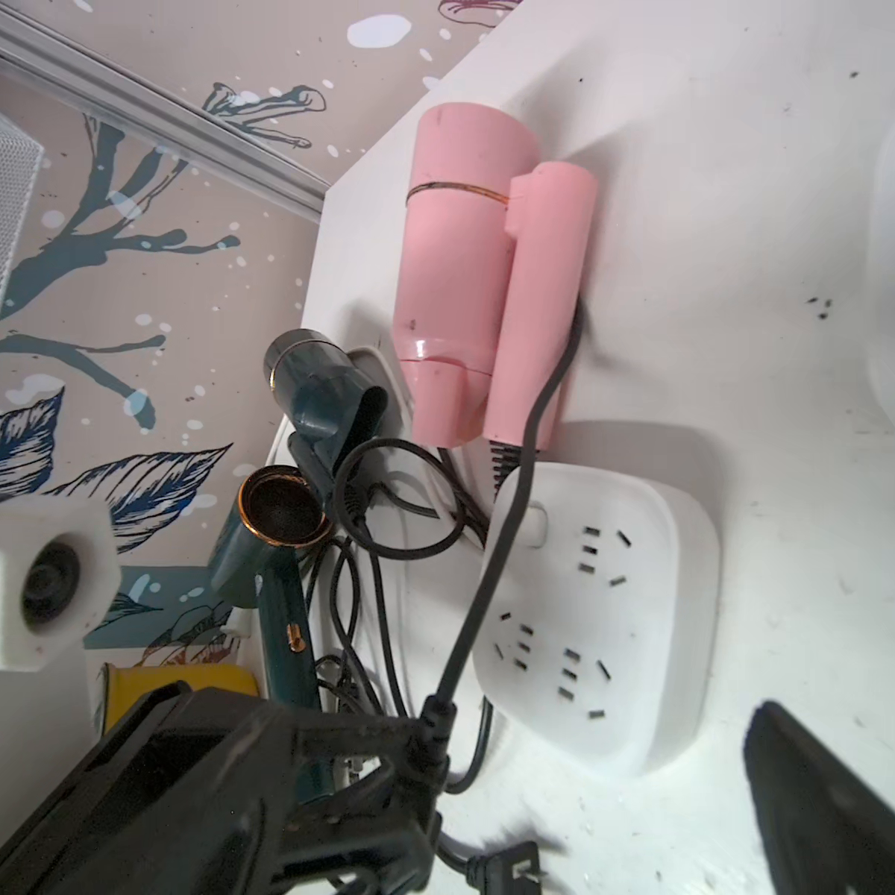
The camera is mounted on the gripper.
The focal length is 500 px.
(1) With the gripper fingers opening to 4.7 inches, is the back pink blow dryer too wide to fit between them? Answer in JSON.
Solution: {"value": false}
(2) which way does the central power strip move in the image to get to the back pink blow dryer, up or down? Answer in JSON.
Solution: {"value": "up"}
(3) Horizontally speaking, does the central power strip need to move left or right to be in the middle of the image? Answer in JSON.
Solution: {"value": "left"}
